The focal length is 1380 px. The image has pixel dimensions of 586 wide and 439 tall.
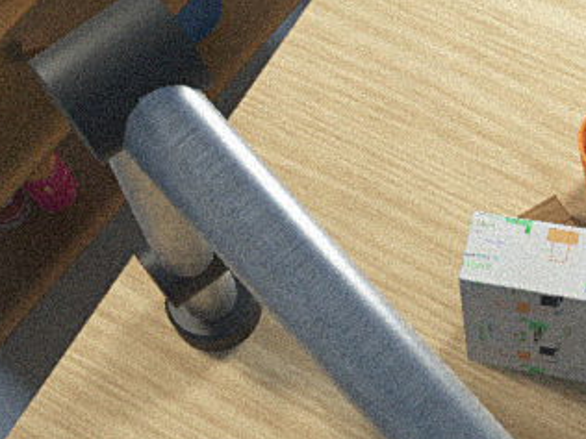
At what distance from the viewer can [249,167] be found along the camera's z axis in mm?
636

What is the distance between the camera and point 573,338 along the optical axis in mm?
1025

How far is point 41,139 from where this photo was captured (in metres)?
1.99

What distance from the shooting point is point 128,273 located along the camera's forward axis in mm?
1214

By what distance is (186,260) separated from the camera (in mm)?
988

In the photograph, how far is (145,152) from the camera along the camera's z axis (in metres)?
0.64

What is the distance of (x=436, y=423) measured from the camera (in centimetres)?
62.3

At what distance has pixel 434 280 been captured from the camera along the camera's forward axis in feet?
3.83

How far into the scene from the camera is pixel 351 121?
1242 mm
